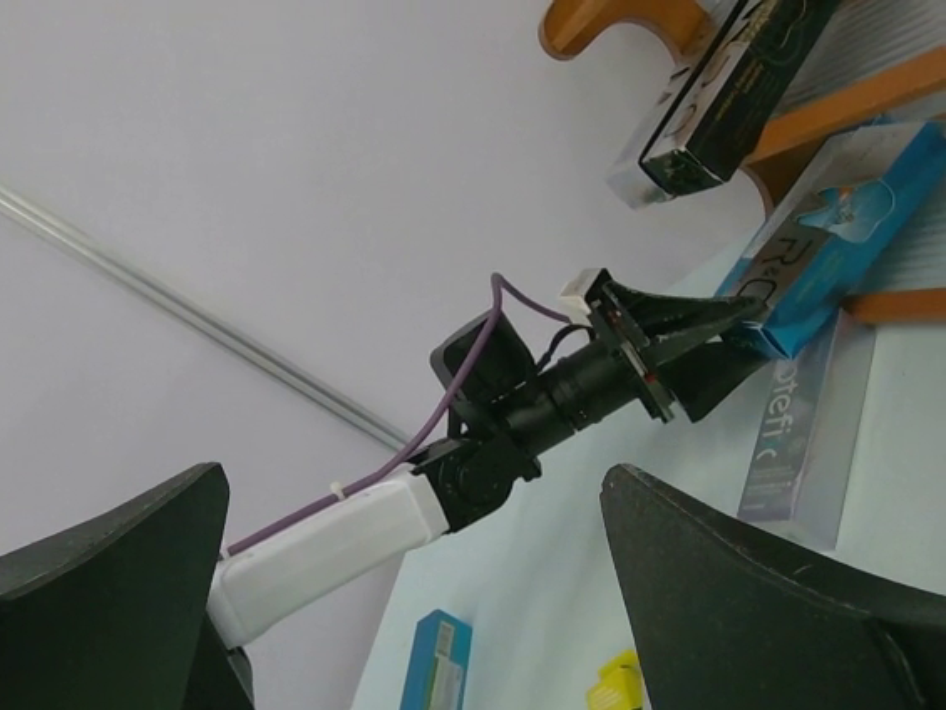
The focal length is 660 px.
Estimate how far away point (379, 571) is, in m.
1.049
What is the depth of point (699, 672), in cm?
9.9
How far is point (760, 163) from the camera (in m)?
0.552
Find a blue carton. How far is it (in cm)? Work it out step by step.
Location: (873, 174)
Endpoints: (742, 342), (912, 124)
Size in pixels = √((912 - 742)² + (342 - 124)²) = 276 px
True size ≈ 18.8 cm
Depth = focal length × true size / size in pixels = 660 × 18.8 / 276 = 45.0 cm
